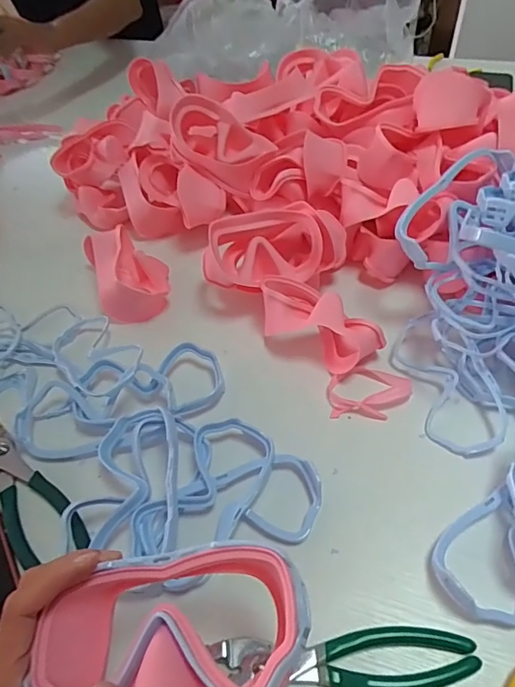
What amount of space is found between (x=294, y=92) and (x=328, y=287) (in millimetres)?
310

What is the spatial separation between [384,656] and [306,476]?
0.141 m

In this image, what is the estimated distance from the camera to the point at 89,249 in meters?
0.588

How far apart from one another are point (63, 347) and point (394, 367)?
37.0cm

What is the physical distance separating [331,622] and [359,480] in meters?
0.116

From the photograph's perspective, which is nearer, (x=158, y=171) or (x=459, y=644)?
(x=459, y=644)

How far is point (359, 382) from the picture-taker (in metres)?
0.503

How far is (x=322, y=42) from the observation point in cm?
84.0

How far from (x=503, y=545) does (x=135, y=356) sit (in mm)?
367

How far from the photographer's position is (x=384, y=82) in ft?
2.077

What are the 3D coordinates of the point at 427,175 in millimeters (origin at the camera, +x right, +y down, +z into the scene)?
(198, -195, 563)

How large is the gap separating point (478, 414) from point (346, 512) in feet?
0.542

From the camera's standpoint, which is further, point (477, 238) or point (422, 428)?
point (422, 428)

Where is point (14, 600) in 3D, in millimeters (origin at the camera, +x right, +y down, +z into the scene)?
(-127, 134, 253)

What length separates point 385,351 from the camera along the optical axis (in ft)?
1.714

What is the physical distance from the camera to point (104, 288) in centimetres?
54.0

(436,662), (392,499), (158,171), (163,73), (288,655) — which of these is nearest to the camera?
(288,655)

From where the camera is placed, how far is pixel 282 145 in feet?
2.051

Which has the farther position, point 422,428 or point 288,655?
point 422,428

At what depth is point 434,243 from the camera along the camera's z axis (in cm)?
53.9

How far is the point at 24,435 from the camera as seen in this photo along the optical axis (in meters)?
0.469

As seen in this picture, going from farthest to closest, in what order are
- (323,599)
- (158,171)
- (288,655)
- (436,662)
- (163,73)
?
(163,73)
(158,171)
(323,599)
(436,662)
(288,655)

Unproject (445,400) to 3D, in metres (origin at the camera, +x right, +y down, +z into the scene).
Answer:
(0.186, 0.056, 0.479)
